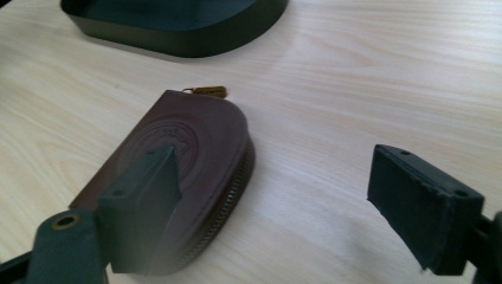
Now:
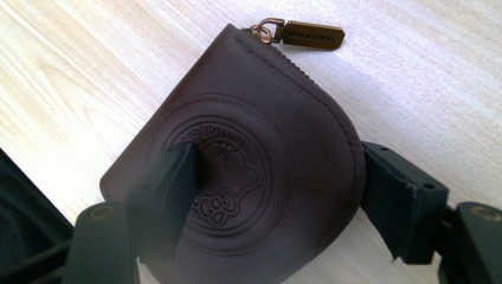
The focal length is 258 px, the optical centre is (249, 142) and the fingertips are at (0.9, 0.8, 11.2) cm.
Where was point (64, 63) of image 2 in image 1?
[57, 138]
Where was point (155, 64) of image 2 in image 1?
[121, 124]
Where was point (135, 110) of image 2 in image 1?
[102, 152]
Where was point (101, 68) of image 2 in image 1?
[83, 134]
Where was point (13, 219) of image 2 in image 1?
out of view
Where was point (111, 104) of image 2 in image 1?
[84, 153]
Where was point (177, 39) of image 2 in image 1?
[137, 110]
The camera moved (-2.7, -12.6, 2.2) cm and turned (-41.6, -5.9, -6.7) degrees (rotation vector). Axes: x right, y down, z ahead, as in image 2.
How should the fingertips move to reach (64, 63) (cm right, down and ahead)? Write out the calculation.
In image 1: (57, 138)
Lens distortion: small
Corrected for the turn = (57, 138) rotated by (41.6, 5.9, 6.7) degrees = (49, -116)
Shift in y = -116 - 63 = -179 px
Pixels from centre = -116 - 142 = -258 px
Depth = (focal length * move down - pixels from centre * move ahead) / shift = (258 * (-12.6) - (-258) * 2.2) / (-179) = (-3250.8 - (-567.6)) / (-179) = -2683.2 / (-179) = 15.0 cm
Right of the camera ≈ -10.9 cm
Down from the camera ≈ -4.7 cm
From the fingertips = (right, down, depth) - fingertips = (-10.9, -4.7, 15.0) - (0.9, 0.8, 11.2) = (-11.8, -5.5, 3.8) cm
Between the fingers? no
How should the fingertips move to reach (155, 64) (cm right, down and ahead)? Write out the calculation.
In image 1: (121, 124)
Lens distortion: small
Corrected for the turn = (121, 124) rotated by (41.6, 5.9, 6.7) degrees = (124, -135)
Shift in y = -135 - 64 = -199 px
Pixels from centre = -135 - 142 = -277 px
Depth = (focal length * move down - pixels from centre * move ahead) / shift = (258 * (-12.6) - (-277) * 2.2) / (-199) = (-3250.8 - (-609.4)) / (-199) = -2641.4 / (-199) = 13.3 cm
Right of the camera = (x - centre x) * depth / focal length = (155 - 249) * 13.3 / 258 = -4.8 cm
Down from the camera = (y - centre y) * depth / focal length = (64 - 142) * 13.3 / 258 = -4.0 cm
From the fingertips = (right, down, depth) - fingertips = (-4.8, -4.0, 13.3) - (0.9, 0.8, 11.2) = (-5.7, -4.8, 2.1) cm
Between the fingers? no
